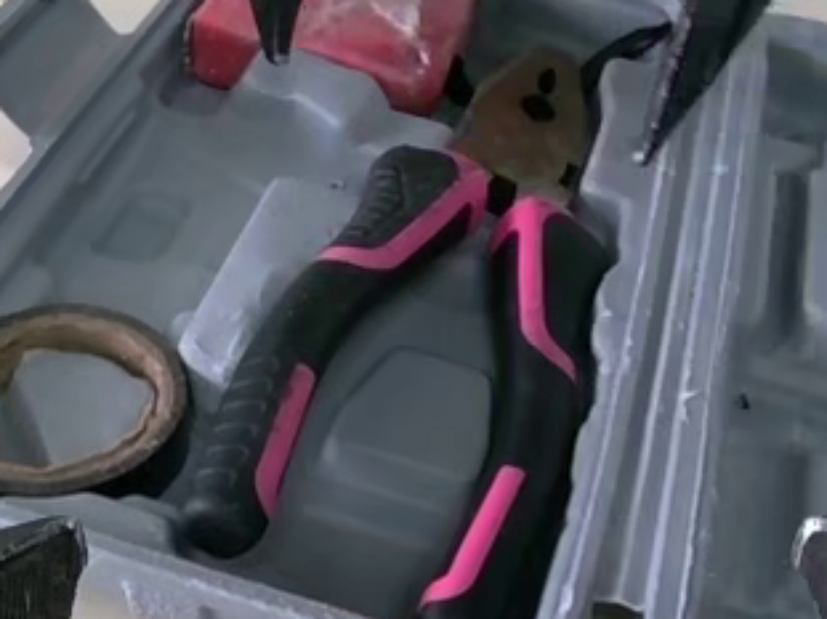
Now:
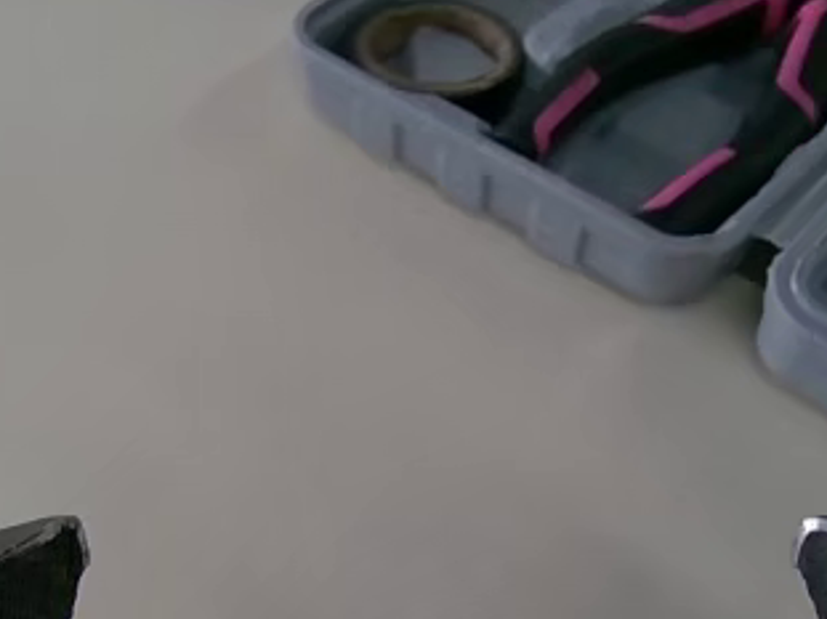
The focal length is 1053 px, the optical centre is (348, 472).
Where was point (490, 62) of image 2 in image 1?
[144, 394]
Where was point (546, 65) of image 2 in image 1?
[221, 378]
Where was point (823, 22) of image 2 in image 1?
[546, 237]
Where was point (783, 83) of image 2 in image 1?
[530, 336]
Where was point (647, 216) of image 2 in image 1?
[450, 618]
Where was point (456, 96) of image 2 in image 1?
[115, 481]
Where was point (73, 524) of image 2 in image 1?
on the gripper
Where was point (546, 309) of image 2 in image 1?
out of view
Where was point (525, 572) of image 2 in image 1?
out of view
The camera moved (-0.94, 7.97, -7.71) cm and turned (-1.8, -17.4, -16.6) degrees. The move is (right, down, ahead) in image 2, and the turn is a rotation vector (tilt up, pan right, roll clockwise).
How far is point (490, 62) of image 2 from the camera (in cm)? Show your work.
Match in image 1: (144, 394)
Lens distortion: small
With the camera's turn undone = (144, 394) rotated by (1.8, 17.4, 16.6) degrees = (498, 353)
Disparity in y = 353 − 62 = 291 px
Pixels from centre = 353 − 472 = -119 px
Depth = (focal length × move down − pixels from centre × move ahead) / disparity = (1053 × 7.97 − (-119) × (-7.71)) / 291 = (8392.41 − 917.49) / 291 = 7474.92 / 291 = 25.7 cm
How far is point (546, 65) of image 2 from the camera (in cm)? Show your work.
Match in image 1: (221, 378)
Lens distortion: small
With the camera's turn undone = (221, 378) rotated by (1.8, 17.4, 16.6) degrees = (577, 357)
Disparity in y = 357 − 65 = 292 px
Pixels from centre = 357 − 472 = -115 px
Depth = (focal length × move down − pixels from centre × move ahead) / disparity = (1053 × 7.97 − (-115) × (-7.71)) / 292 = (8392.41 − 886.65) / 292 = 7505.76 / 292 = 25.7 cm
